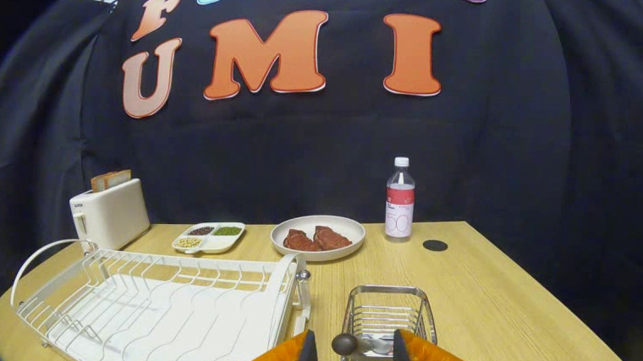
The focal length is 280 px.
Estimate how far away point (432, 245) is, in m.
0.537
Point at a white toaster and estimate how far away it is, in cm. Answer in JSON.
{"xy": [124, 214], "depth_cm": 47.5}
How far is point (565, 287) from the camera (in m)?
0.621
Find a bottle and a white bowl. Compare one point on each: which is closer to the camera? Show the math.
Bottle: pixel (402, 184), depth ~ 53.5 cm
White bowl: pixel (349, 229), depth ~ 59.0 cm
Compare the depths: 53.5 < 59.0
Answer: bottle
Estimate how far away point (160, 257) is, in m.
0.315
